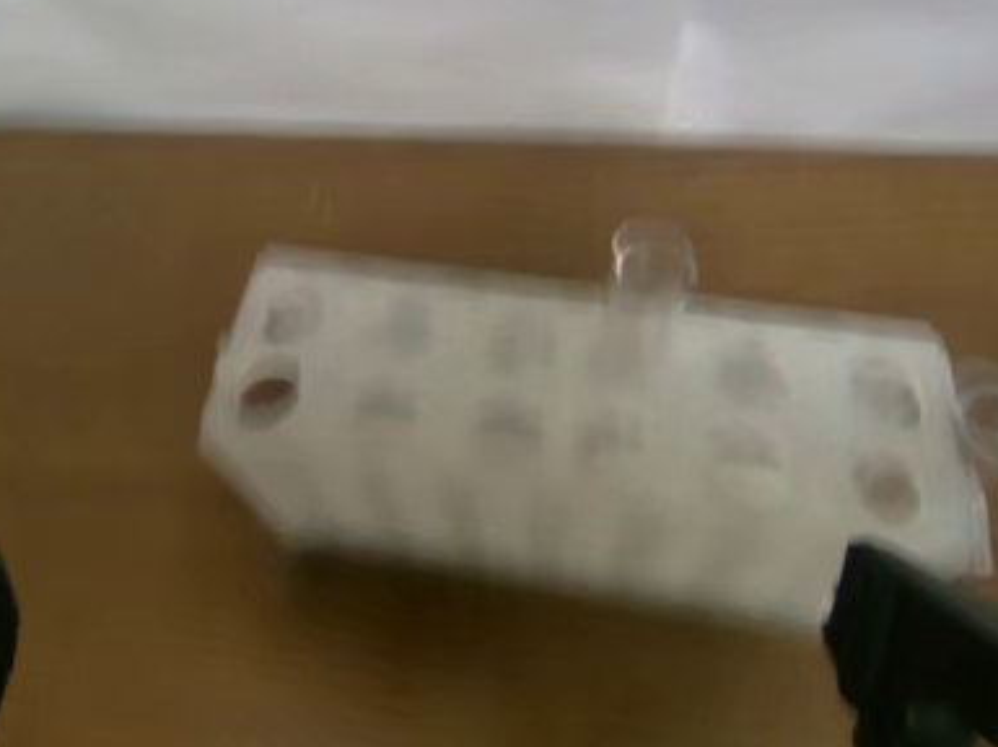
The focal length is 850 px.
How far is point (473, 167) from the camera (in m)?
0.367
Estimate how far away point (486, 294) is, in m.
0.222
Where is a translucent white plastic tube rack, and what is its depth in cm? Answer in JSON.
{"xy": [592, 465], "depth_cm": 20.4}
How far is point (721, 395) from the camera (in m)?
0.201
